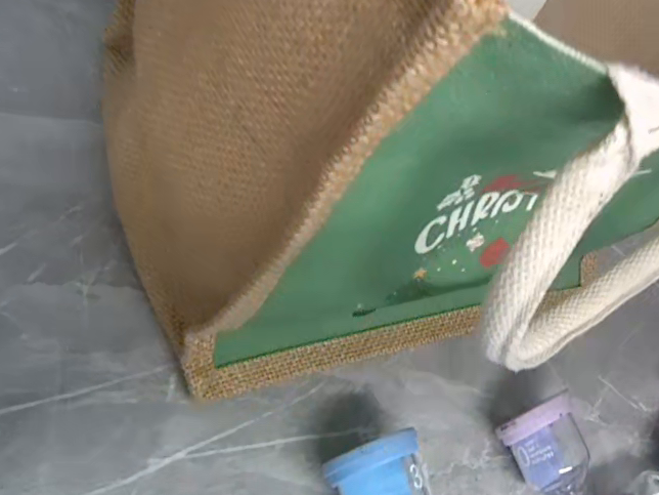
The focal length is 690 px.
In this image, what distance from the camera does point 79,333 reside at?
12.80 inches

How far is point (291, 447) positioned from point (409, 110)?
213 mm

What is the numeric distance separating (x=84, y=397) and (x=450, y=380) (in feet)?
0.560

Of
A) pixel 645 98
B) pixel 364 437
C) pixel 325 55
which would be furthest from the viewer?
pixel 364 437

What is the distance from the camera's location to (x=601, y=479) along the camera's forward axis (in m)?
0.376

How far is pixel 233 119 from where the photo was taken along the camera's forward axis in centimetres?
22.0

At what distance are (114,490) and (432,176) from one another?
183 millimetres

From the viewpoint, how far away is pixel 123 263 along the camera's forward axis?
34.2 cm

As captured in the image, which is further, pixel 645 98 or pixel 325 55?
pixel 325 55

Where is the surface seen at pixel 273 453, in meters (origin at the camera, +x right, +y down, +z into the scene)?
(-0.021, 0.087, 0.328)

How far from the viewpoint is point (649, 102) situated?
146 millimetres

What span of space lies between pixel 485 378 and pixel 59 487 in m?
0.202

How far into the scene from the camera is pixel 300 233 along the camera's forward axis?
204mm

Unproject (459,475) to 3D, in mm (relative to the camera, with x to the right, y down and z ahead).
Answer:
(68, 110, 350)

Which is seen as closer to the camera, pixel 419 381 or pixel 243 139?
pixel 243 139

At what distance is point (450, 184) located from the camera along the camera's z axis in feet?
0.747

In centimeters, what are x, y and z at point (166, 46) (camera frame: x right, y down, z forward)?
(-5.0, -6.1, 24.6)

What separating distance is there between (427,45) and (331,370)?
0.778 feet

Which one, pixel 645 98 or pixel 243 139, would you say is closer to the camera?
pixel 645 98

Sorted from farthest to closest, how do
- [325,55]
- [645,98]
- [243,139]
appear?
[243,139] → [325,55] → [645,98]

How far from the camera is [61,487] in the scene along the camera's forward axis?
0.983 feet

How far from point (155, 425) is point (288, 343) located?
2.40 inches

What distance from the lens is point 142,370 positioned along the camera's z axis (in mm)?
326
